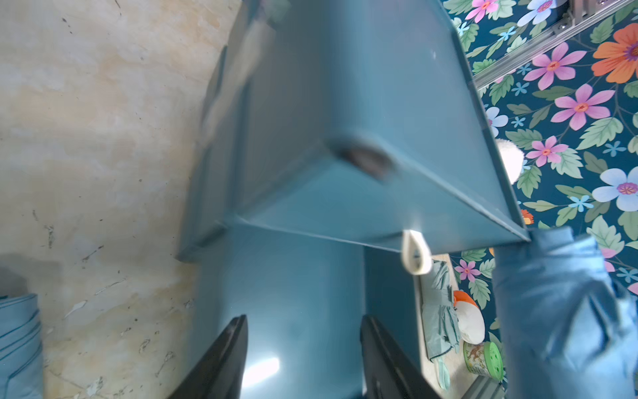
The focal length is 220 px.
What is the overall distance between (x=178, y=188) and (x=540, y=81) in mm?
867

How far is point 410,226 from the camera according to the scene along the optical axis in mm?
113

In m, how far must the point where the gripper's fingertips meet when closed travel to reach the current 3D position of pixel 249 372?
0.146

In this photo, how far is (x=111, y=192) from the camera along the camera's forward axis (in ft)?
0.655

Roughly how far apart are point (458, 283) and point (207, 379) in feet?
2.727

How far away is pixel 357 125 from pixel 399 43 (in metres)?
0.070

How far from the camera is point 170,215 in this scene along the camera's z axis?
0.223 meters

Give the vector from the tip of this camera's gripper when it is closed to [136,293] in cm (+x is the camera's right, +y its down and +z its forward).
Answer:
(-14.8, 2.4, 9.6)

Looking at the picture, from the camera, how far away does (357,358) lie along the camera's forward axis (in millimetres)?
259

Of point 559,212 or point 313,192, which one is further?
point 559,212

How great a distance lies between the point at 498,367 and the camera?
493 millimetres

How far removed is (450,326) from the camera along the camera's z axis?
44.1 centimetres

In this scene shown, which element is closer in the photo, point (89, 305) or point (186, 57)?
point (89, 305)

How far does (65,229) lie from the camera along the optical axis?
0.577 ft

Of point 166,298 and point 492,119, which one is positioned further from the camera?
point 492,119

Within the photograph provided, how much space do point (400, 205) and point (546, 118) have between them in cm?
77.3

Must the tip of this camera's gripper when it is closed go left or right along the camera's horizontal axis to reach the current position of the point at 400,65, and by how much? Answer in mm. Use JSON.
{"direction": "right", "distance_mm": 39}

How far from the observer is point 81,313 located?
169mm

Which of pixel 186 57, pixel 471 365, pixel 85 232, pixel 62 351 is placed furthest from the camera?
pixel 471 365

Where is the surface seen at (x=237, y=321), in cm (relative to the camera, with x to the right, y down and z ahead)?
(-2.8, 4.5, 8.9)

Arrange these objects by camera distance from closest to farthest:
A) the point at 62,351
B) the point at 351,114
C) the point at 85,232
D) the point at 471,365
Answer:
the point at 351,114, the point at 62,351, the point at 85,232, the point at 471,365

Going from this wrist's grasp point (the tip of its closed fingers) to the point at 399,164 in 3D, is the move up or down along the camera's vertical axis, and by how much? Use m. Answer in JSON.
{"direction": "up", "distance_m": 0.062}

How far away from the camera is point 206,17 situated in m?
0.329

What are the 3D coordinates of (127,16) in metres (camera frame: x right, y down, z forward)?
(-0.209, -0.200, 0.256)

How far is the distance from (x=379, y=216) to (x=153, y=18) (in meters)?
0.359

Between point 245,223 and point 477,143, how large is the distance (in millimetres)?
148

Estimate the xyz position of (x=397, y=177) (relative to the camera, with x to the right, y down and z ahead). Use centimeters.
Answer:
(3.1, -0.8, 7.7)
